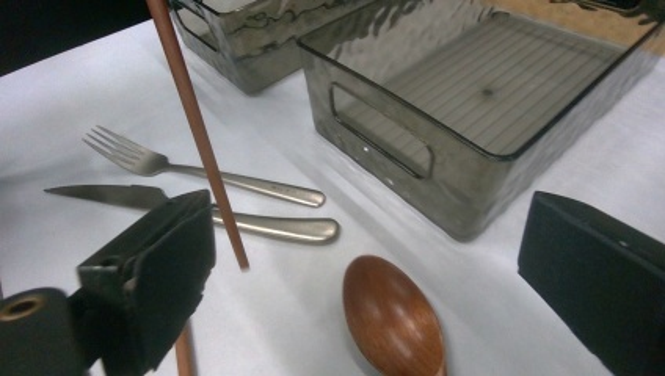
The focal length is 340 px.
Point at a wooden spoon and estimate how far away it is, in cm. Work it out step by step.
Pixel: (391, 317)
Edge pixels: (345, 315), (435, 315)
Apparent size = 435 - 345 = 90 px
Physical size ≈ 4.4 cm
Depth = focal length * physical size / apparent size = 340 * 4.4 / 90 = 16.6 cm
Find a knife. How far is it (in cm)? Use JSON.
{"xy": [308, 231], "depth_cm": 21.2}
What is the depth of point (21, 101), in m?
0.341
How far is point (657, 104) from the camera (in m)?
0.257
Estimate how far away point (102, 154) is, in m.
0.280
